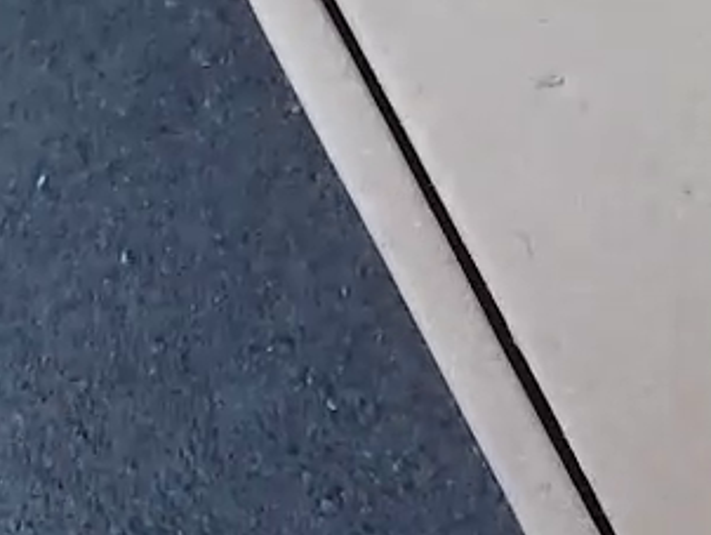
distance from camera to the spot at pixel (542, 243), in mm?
119 mm

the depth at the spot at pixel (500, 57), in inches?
4.8 in

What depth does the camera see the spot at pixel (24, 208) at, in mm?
222 mm

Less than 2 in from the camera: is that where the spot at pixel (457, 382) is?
No

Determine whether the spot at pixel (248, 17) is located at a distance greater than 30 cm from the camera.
No

